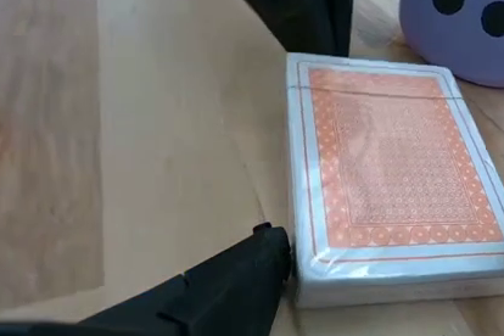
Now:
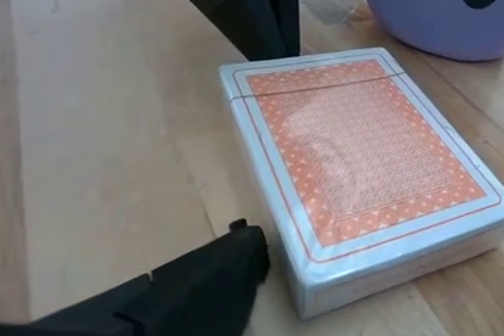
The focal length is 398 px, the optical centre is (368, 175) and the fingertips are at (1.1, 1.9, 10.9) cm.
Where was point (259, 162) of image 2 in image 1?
[296, 152]
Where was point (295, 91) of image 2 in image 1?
[348, 92]
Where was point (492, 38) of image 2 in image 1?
out of view
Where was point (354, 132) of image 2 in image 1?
[394, 145]
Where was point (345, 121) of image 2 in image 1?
[388, 131]
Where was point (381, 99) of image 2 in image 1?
[430, 119]
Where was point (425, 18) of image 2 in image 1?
[450, 42]
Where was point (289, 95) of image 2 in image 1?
[342, 94]
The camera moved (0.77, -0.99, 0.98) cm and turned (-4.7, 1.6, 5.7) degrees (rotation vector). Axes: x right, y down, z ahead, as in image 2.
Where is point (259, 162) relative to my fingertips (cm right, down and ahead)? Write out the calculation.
In image 1: (296, 152)
Lens distortion: small
With the camera's turn undone = (296, 152) rotated by (4.7, -1.6, -5.7) degrees = (280, 127)
Parallax in y = 127 − 162 = -35 px
Pixels from centre = 127 − 175 = -48 px
Depth = (focal length × move down − pixels from centre × move ahead) / parallax = (398 × (-0.99) − (-48) × 0.98) / (-35) = (-394.02 − (-47.04)) / (-35) = -346.98 / (-35) = 9.9 cm
Right of the camera = (x − centre x) × depth / focal length = (259 − 368) × 9.9 / 398 = -2.7 cm
Down from the camera = (y − centre y) × depth / focal length = (162 − 175) × 9.9 / 398 = -0.3 cm
Offset = (right, down, depth) − fingertips = (-2.7, -0.3, 9.9) − (1.1, 1.9, 10.9) = (-3.8, -2.2, -1.0) cm
If I closed now, would that point be between the fingertips? no
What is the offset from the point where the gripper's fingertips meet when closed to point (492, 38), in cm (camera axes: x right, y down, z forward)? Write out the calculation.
In image 1: out of view, so can't triangulate
Depth by eye ≈ 17.8 cm
Right of the camera = (x − centre x) × depth / focal length = (492 − 368) × 17.8 / 398 = 5.5 cm
Down from the camera = (y − centre y) × depth / focal length = (38 − 175) × 17.8 / 398 = -6.1 cm
Offset = (right, down, depth) − fingertips = (5.5, -6.1, 17.8) − (1.1, 1.9, 10.9) = (4.4, -8.0, 6.9) cm
If I closed now, would that point be between the fingertips? no
